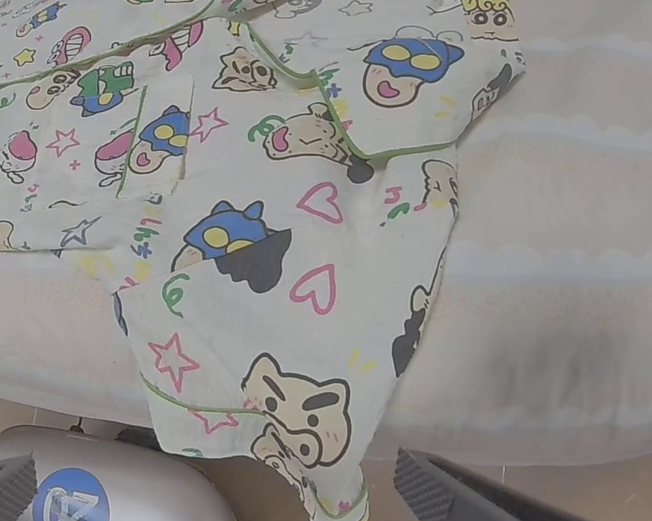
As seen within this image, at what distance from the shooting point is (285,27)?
0.829 ft

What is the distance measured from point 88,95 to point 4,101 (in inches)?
4.08

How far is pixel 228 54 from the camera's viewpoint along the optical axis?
0.761 feet

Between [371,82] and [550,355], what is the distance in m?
0.16

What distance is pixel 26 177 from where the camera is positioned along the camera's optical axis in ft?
0.69

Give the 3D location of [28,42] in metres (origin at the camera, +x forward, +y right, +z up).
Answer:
(0.267, -0.269, 0.219)

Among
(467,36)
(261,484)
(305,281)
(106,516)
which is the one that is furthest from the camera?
(261,484)

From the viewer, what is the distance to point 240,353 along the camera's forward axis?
0.532 feet

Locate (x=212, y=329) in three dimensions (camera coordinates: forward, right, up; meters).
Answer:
(0.167, -0.050, -0.031)

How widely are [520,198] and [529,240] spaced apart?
0.02 meters

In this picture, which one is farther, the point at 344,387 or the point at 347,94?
the point at 347,94

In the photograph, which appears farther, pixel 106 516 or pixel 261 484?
pixel 261 484

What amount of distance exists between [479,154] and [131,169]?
0.20 m

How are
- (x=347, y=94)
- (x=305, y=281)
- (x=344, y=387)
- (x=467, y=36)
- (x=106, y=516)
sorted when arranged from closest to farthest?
1. (x=344, y=387)
2. (x=305, y=281)
3. (x=347, y=94)
4. (x=467, y=36)
5. (x=106, y=516)

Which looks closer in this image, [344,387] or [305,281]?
[344,387]

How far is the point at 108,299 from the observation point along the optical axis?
0.19 meters

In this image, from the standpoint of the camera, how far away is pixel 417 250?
178 millimetres

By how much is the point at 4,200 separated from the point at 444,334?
283 mm

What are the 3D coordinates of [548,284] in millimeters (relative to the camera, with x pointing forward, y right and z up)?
(184, 108, -11)

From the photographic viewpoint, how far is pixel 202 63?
0.766ft

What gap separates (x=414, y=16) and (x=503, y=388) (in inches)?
9.12

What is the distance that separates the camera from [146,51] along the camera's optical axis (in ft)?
0.80

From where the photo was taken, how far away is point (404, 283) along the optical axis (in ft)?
0.56
